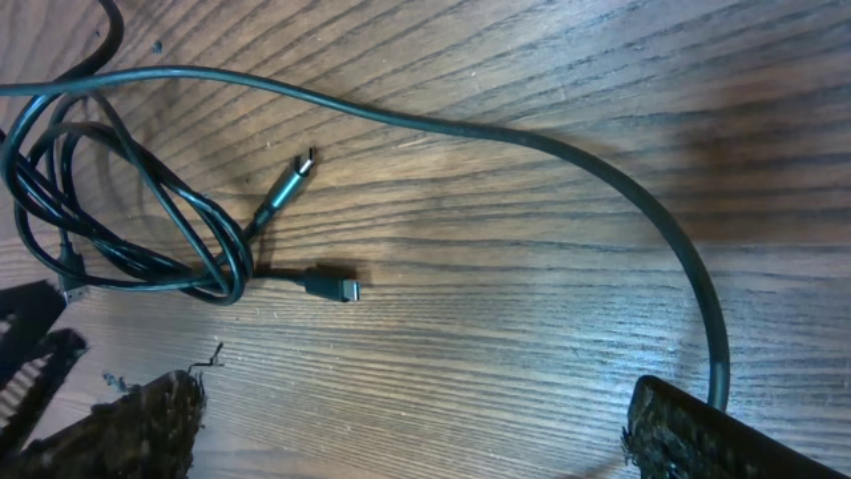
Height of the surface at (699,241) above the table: 0 mm.
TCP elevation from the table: 62 mm.
